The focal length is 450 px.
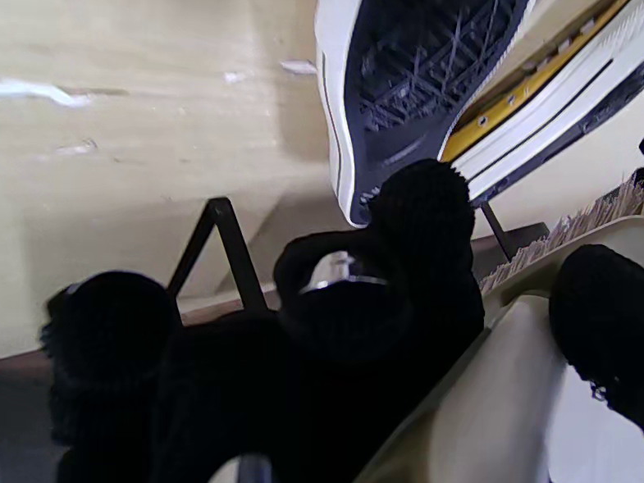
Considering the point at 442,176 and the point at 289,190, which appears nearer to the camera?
the point at 442,176

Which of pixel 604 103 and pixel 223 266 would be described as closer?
pixel 604 103

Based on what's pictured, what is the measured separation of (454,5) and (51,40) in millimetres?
149

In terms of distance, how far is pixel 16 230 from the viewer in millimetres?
263

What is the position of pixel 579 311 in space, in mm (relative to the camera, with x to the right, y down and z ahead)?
(57, 15, 98)

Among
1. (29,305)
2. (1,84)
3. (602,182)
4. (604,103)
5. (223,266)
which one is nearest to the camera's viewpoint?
(1,84)

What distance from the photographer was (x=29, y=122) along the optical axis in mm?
196

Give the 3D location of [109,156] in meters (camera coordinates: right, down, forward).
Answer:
(-0.111, -0.045, 0.237)

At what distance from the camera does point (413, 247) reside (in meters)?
0.099

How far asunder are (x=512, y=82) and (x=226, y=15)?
236mm

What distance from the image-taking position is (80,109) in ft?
0.659

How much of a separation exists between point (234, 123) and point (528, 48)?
21.0 centimetres

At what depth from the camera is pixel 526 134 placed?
30.6 centimetres

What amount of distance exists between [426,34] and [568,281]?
107 millimetres

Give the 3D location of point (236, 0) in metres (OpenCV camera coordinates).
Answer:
(-0.035, -0.098, 0.181)

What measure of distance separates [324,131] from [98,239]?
0.169 m

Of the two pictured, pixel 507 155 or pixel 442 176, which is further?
pixel 507 155

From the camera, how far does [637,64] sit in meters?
0.260

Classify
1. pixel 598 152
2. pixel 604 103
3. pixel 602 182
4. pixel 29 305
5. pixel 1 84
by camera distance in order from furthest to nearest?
pixel 602 182 → pixel 598 152 → pixel 29 305 → pixel 604 103 → pixel 1 84

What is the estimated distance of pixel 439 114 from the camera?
21.5 centimetres

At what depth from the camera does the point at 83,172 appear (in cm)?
23.9

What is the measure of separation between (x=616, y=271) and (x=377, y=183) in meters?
0.171

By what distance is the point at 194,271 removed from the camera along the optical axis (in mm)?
426
